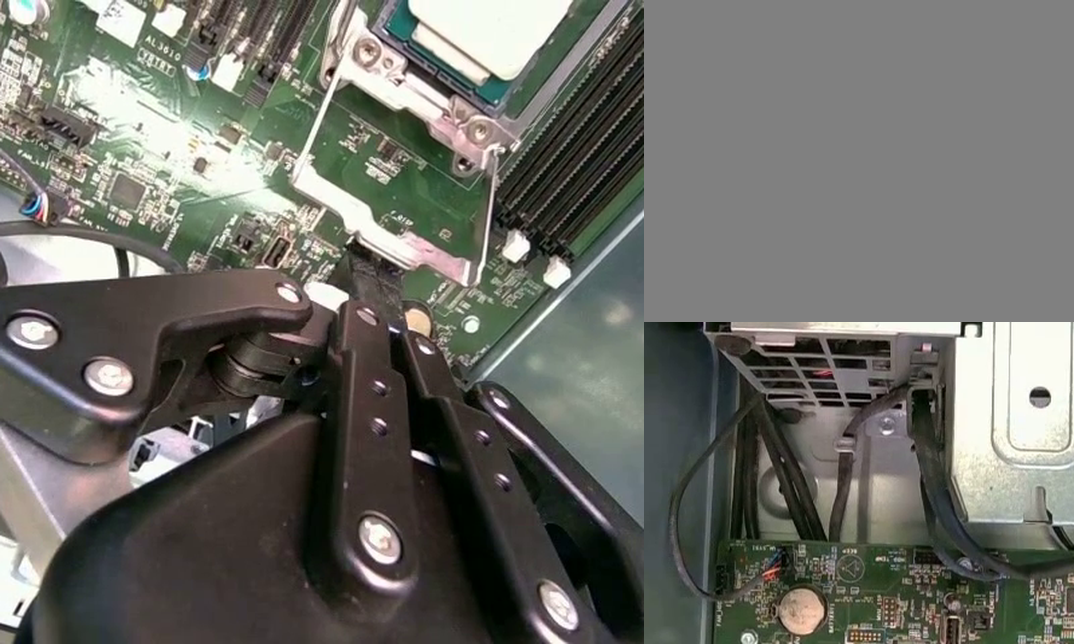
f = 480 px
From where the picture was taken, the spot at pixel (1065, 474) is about 13.0 cm away.
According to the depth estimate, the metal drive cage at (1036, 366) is 13.3 cm from the camera.
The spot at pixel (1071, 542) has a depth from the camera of 20.9 cm.
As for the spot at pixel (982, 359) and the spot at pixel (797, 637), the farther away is the spot at pixel (797, 637).
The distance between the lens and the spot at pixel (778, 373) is 18.2 cm.
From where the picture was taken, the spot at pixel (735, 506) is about 23.4 cm away.
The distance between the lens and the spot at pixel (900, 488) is 23.0 cm.
